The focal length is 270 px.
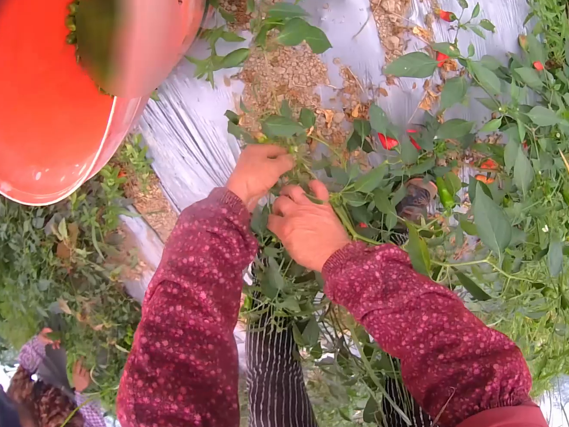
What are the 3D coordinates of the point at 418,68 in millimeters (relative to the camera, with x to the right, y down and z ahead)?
(178, -209, 299)

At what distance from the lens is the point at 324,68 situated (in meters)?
0.435

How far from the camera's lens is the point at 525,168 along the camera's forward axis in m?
0.200

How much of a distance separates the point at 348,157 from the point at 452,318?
1.332 feet

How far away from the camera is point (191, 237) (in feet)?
0.889

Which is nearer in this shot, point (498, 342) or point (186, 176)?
point (498, 342)

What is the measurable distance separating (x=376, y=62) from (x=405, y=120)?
0.126m

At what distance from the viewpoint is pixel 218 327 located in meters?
0.223

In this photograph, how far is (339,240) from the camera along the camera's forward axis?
1.091 feet

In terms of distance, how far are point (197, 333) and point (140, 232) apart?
72.3 cm

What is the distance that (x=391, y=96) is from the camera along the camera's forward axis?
0.432 meters

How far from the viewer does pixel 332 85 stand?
0.452 meters

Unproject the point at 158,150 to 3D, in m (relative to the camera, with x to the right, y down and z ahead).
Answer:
(-0.308, -0.148, 0.574)

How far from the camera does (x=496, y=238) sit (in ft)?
0.689

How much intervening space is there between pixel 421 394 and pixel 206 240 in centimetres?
27.1

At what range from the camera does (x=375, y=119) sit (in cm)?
36.7

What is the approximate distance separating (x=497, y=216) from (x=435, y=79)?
12.22 inches

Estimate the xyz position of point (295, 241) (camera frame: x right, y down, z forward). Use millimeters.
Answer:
(14, 35, 337)

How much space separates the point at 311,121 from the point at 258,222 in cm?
20.3
